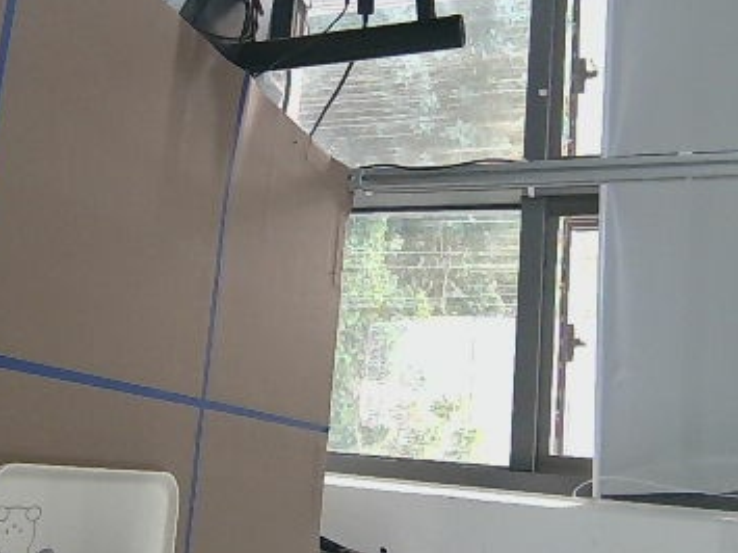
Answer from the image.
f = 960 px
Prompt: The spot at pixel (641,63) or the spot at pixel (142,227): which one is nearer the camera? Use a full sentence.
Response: Of the spot at pixel (641,63) and the spot at pixel (142,227), the one in front from the camera's view is the spot at pixel (142,227).

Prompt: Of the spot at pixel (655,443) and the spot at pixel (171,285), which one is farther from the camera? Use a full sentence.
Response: Of the spot at pixel (171,285) and the spot at pixel (655,443), the camera is farther from the spot at pixel (655,443).

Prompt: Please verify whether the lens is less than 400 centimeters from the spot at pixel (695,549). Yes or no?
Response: yes

